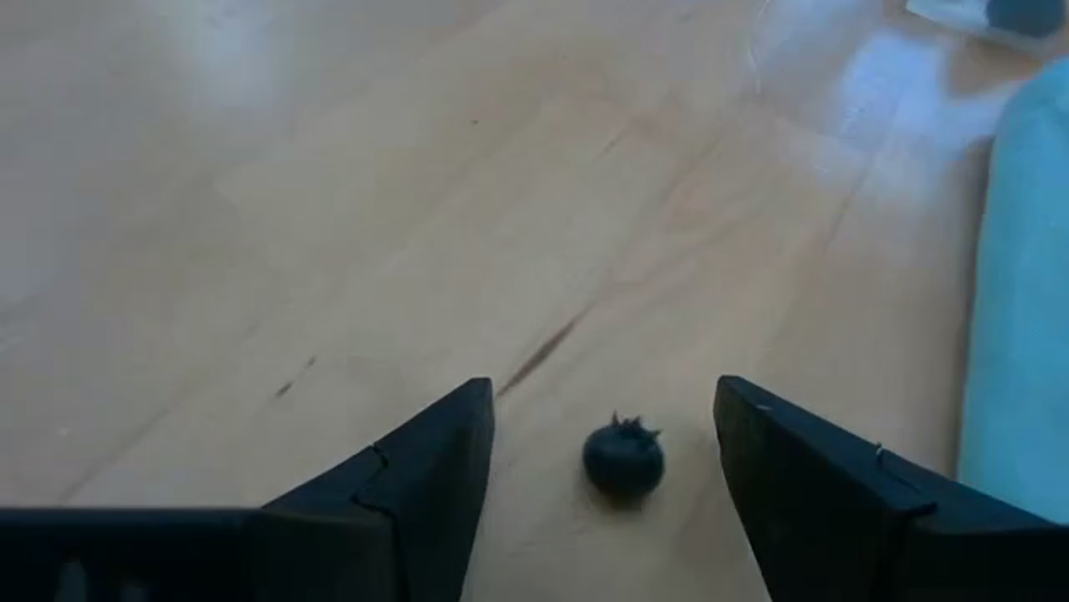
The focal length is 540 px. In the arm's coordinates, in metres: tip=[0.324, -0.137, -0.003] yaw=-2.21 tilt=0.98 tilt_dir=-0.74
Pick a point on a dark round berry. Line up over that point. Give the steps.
Dark round berry: pixel (623, 457)
Going straight down, the gripper lands at: (569, 439)
Offset right in the picture ≈ 0.009 m
Offset up in the picture ≈ -0.007 m
Picture right, in the arm's axes = (cos(yaw), sin(yaw)) = (cos(-2.21), sin(-2.21)) = (-0.597, -0.803)
Picture up, in the arm's axes = (-sin(yaw), cos(yaw)) = (0.803, -0.597)
Move = offset right · picture right + offset up · picture up = 0.009 · (-0.597, -0.803) + (-0.007) · (0.803, -0.597) = (-0.011, -0.003) m
Goal = tip + move = (0.324, -0.137) + (-0.011, -0.003) = (0.313, -0.140) m
Length of the move = √((-0.011)² + (-0.003)²) = 0.011 m
Lined up before moving (within 0.02 m)? 0.011 < 0.02, so yes
